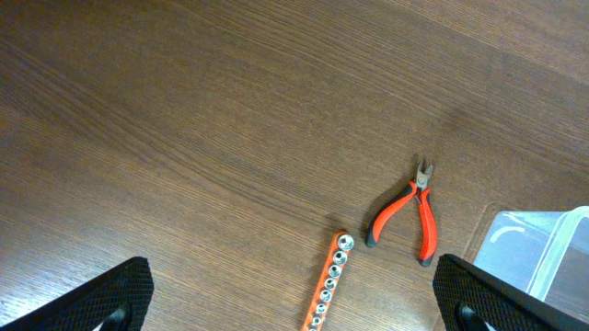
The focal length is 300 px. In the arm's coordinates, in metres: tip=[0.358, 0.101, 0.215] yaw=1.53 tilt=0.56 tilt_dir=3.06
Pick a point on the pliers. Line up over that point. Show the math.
Pliers: pixel (416, 188)
Where the gripper would land: (289, 219)
Gap right in the picture ≈ 0.136 m
Gap up in the picture ≈ 0.034 m
Picture right, in the arm's axes = (cos(yaw), sin(yaw)) = (cos(1.53), sin(1.53)) = (0.041, 0.999)
Picture up, in the arm's axes = (-sin(yaw), cos(yaw)) = (-0.999, 0.041)
Move = gap right * picture right + gap up * picture up = 0.136 * (0.041, 0.999) + 0.034 * (-0.999, 0.041) = (-0.028, 0.137) m
Target = tip + move = (0.358, 0.101) + (-0.028, 0.137) = (0.330, 0.238) m
Distance to move = sqrt((-0.028)^2 + 0.137^2) = 0.140 m
Lined up to begin with (within 0.02 m)? 0.140 >= 0.02, so no
